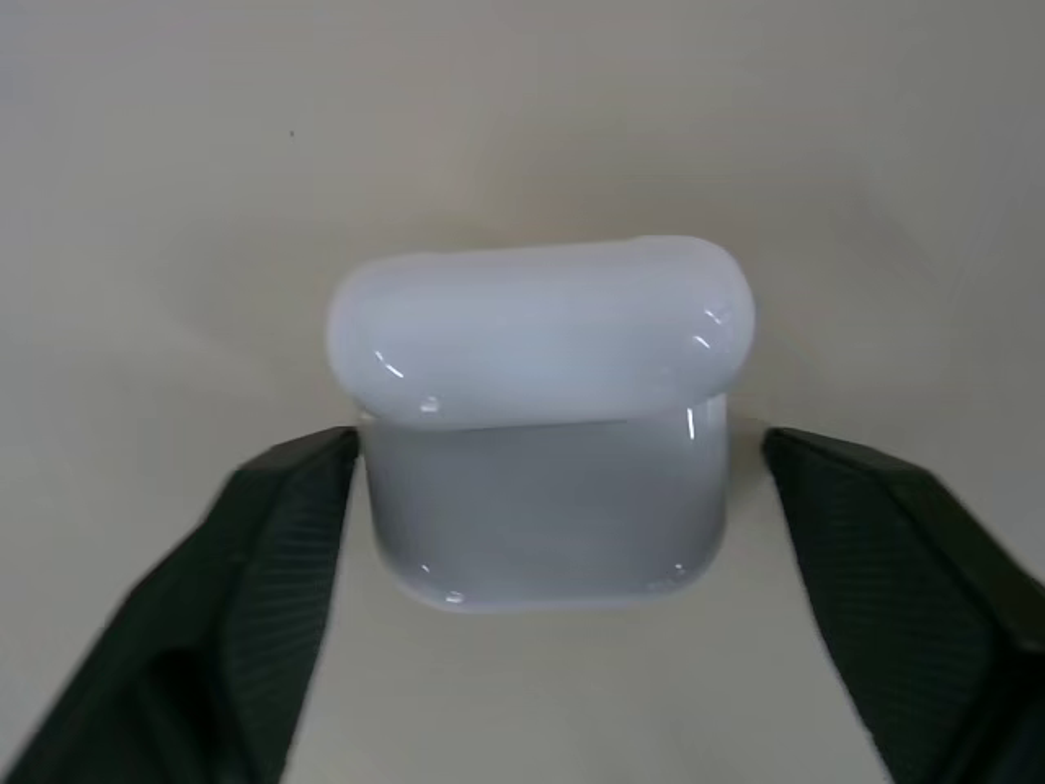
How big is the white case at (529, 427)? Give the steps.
True size ≈ 5.0 cm
Edge pixels: (361, 439), (726, 413)
Size in the image = √((726 - 361)² + (439 - 413)²) = 366 px
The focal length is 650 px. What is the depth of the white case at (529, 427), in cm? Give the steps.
Depth = focal length · true size / size in the image = 650 · 5.0 / 366 = 8.9 cm
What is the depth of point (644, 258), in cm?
7.2
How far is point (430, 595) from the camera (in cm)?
9.3
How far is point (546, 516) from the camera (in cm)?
8.7
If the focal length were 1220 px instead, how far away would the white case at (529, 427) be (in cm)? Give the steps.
Depth = focal length · true size / size in the image = 1220 · 5.0 / 366 = 16.7 cm
